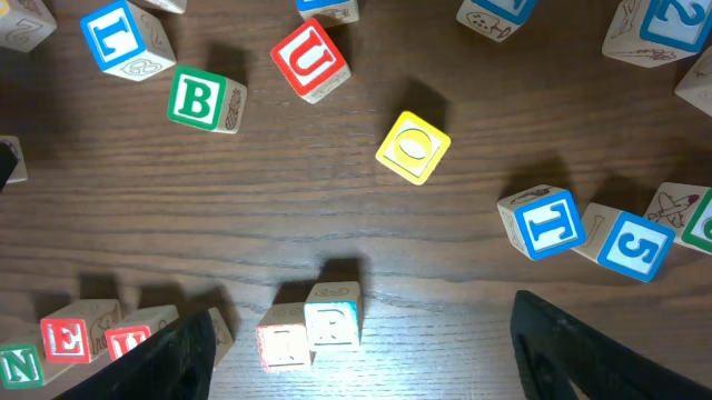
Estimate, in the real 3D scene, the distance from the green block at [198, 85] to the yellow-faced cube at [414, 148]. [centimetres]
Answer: About 12.0 centimetres.
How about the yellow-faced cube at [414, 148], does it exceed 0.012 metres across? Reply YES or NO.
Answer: YES.
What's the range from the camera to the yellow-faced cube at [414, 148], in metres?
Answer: About 0.188 metres.
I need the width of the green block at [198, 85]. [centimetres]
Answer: About 2.9 centimetres.
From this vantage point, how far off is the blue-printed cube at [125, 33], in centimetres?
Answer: About 19.3 centimetres.
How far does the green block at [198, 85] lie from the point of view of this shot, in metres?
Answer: About 0.194 metres.
